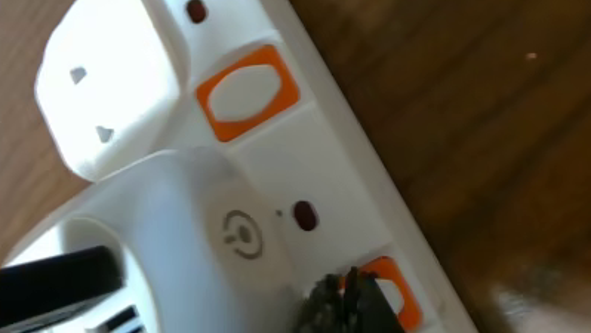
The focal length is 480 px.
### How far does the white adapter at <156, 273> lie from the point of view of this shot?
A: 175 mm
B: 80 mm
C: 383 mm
B

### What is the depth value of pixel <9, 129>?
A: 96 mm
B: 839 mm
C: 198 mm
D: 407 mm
C

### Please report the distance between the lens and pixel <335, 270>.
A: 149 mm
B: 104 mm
B

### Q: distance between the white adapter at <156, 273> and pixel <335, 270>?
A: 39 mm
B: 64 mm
A

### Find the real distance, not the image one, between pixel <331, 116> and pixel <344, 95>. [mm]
17 mm

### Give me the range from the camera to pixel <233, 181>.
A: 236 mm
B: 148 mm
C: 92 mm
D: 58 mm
C

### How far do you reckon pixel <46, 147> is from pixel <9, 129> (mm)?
24 mm

